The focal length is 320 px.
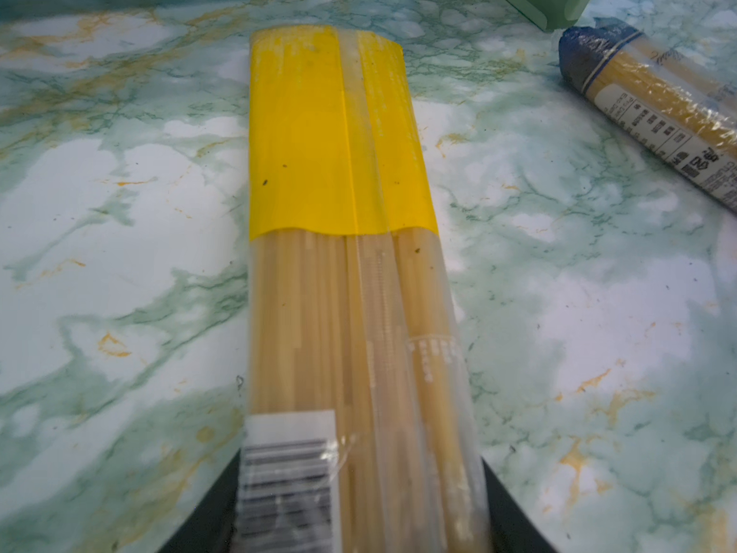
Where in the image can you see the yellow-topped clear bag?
(349,189)

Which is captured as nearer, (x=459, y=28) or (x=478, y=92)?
(x=478, y=92)

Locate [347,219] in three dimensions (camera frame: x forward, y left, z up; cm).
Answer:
(10.6, 0.7, 1.8)

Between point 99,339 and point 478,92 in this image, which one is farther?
point 478,92

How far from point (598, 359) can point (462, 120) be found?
0.137 meters

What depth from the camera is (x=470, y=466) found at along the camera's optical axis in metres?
0.079

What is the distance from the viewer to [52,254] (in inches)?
4.80

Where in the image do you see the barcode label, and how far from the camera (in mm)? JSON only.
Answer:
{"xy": [287, 464], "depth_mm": 77}

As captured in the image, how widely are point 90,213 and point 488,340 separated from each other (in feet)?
0.575

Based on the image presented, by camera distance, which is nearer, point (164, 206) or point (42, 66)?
point (164, 206)

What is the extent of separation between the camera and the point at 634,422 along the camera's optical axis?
5.01 inches

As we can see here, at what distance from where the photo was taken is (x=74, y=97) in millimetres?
158

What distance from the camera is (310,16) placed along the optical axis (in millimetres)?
222

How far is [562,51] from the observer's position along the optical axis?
202 mm

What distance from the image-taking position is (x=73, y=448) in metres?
0.098

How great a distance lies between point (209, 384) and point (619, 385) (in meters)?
0.155

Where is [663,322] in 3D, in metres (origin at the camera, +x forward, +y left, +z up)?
(0.148, -0.130, -0.019)

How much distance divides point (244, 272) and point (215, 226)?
26 mm

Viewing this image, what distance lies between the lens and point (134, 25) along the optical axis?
19.0cm
